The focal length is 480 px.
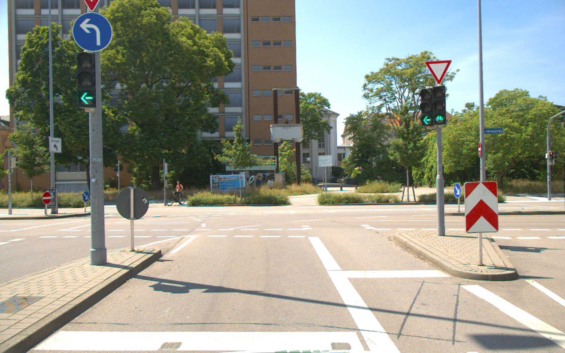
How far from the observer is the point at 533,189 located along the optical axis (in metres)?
38.3

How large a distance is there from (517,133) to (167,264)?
33.3 m

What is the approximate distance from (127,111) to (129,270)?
4033 cm

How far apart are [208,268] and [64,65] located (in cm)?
4348

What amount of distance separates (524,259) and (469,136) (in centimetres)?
3184

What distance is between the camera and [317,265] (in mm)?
8073

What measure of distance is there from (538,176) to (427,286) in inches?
1763

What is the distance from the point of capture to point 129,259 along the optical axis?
25.9 ft

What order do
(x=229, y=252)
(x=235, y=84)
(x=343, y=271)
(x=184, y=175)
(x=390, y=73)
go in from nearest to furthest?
(x=343, y=271) → (x=229, y=252) → (x=184, y=175) → (x=390, y=73) → (x=235, y=84)

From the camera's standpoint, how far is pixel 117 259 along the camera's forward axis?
7865 mm

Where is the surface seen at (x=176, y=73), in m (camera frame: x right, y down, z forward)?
(-10.60, -9.18, 45.44)

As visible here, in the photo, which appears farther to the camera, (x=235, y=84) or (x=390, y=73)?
(x=235, y=84)

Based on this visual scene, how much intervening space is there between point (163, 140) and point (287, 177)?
1632 centimetres

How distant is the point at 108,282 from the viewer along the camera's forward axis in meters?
6.22

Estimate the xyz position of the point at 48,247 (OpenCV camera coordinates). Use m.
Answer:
(-5.43, 1.60, 10.83)

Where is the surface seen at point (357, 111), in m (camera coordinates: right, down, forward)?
(10.91, -9.11, 73.67)

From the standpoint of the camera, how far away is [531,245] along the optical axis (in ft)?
31.9

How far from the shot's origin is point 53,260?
345 inches

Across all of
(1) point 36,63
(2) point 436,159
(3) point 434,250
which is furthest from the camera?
(2) point 436,159

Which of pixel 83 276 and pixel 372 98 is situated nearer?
pixel 83 276

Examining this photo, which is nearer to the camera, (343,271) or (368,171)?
(343,271)

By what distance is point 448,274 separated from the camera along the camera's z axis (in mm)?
7258

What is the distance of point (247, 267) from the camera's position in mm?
7963
